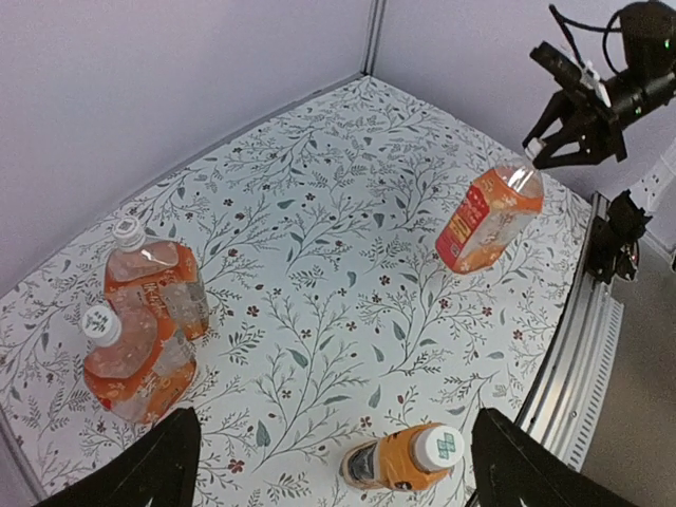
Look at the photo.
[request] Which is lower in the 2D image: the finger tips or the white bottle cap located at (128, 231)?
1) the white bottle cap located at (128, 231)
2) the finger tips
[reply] 2)
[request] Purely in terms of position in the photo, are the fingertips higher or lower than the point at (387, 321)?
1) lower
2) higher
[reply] 1)
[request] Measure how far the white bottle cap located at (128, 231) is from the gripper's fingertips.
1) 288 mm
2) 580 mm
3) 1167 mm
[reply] 1)
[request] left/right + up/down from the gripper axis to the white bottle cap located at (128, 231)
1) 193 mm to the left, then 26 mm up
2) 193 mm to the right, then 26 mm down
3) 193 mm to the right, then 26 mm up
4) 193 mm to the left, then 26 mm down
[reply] 4)
